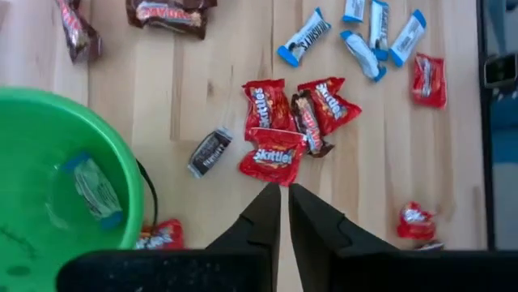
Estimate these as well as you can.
Question: how far sideways is the red packet at <158, 236> from the tool tip
(Unit: cm) Answer in a sentence.
Answer: Measured sideways from the fingers, the position of the red packet at <158, 236> is 13.2 centimetres to the left.

Question: How far forward along the gripper's pointing direction does the red packet at <158, 236> sit relative to the gripper's fingertips? (Unit: cm) Answer in a sentence.
Answer: In the pointing direction, the distance still to close between the jaws and the red packet at <158, 236> is 15.7 centimetres.

Question: in gripper-cam coordinates, is the red packet at <158, 236> an up move or a down move? Answer in a sentence.
Answer: In the camera picture, the vertical way to aim at the red packet at <158, 236> is down.

